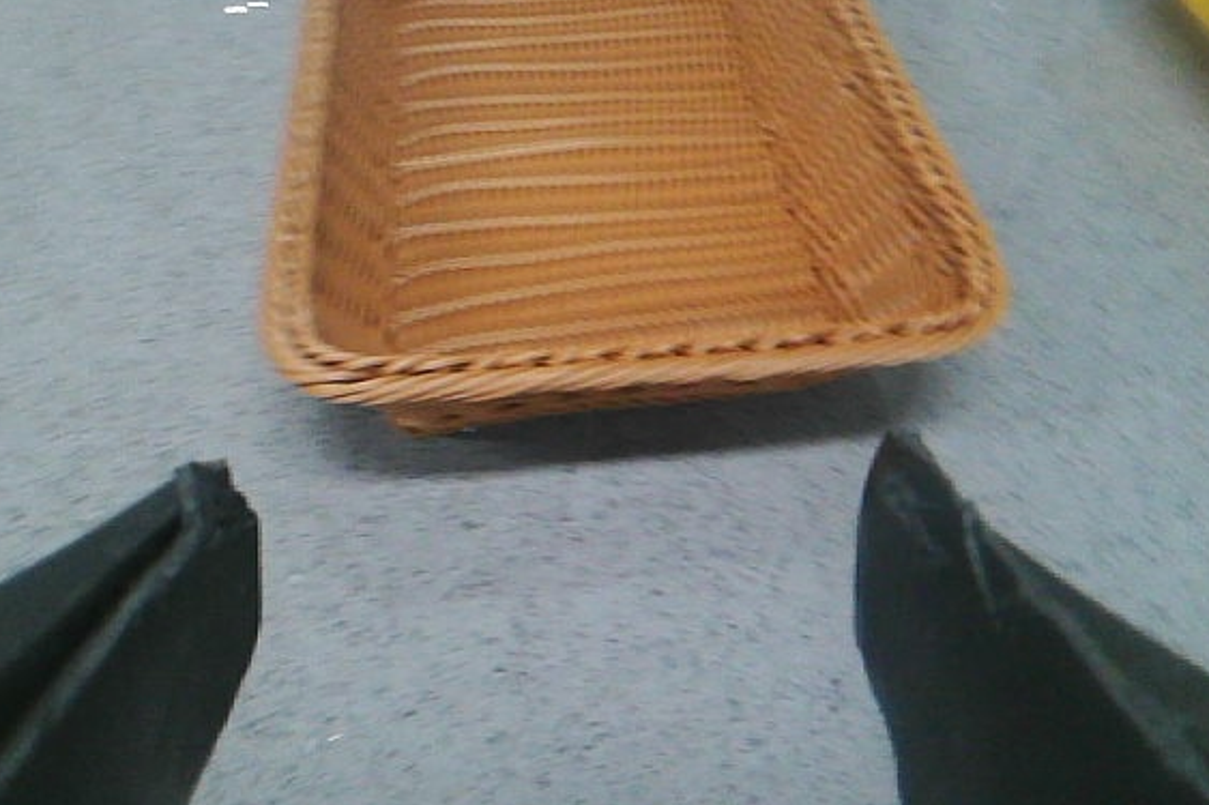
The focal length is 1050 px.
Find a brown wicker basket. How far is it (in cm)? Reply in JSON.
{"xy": [615, 157], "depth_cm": 46.5}
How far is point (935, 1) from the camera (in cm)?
58.0
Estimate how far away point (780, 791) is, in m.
0.300
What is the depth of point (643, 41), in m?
0.529
